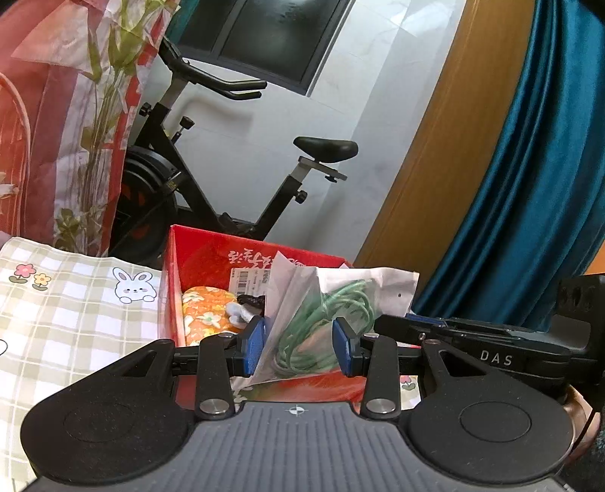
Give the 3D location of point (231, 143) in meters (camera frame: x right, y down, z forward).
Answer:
(-0.301, -0.513, 1.195)

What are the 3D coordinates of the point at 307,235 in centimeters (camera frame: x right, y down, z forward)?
(5.4, -10.7, 148.2)

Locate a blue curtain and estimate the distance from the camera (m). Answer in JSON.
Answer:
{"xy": [529, 189], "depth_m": 0.675}

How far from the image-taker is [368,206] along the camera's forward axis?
1014 mm

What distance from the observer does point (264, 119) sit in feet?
3.872

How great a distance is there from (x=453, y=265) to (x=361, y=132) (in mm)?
722

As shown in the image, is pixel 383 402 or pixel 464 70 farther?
pixel 464 70

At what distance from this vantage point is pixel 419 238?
2.886ft

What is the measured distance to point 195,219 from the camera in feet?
3.475

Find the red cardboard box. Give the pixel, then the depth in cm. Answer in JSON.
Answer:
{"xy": [204, 257], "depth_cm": 39.6}

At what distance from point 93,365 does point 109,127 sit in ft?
2.179

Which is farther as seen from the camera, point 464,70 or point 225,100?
point 225,100

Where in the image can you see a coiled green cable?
(324, 322)

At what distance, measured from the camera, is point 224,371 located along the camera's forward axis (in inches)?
2.98

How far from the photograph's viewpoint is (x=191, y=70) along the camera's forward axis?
637mm

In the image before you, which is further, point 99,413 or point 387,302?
point 387,302

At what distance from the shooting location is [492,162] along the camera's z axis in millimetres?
773

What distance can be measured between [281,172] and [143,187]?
0.644 m

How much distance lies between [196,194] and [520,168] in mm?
1196

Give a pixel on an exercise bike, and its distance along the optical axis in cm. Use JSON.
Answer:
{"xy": [194, 193], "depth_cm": 100.4}

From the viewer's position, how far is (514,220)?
0.738 meters
